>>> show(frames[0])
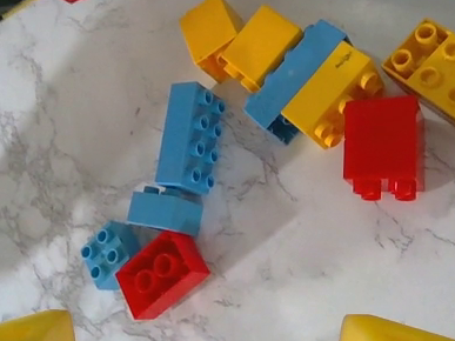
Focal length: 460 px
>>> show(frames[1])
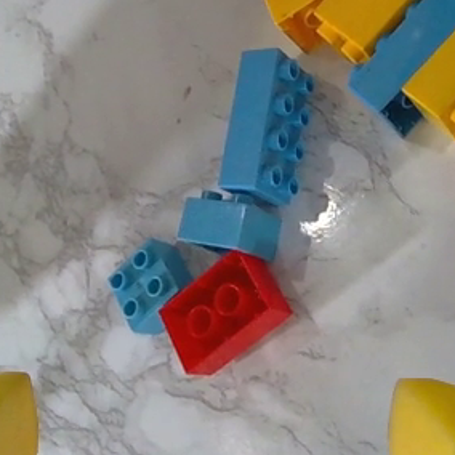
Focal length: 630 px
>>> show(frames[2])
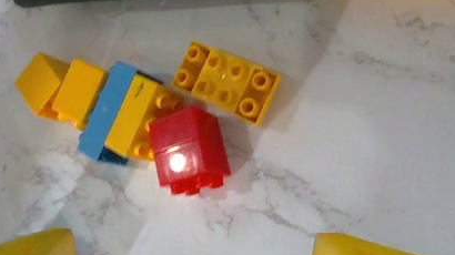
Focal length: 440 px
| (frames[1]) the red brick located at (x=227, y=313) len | 5.2 centimetres |
